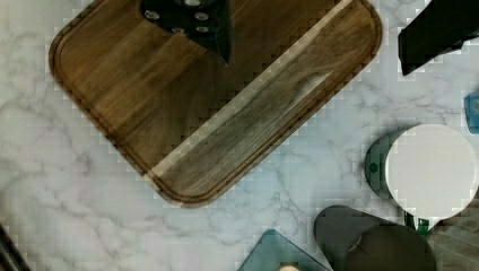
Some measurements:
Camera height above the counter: 0.49 m
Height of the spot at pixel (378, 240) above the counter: 0.07 m
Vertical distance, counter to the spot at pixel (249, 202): 0.00 m
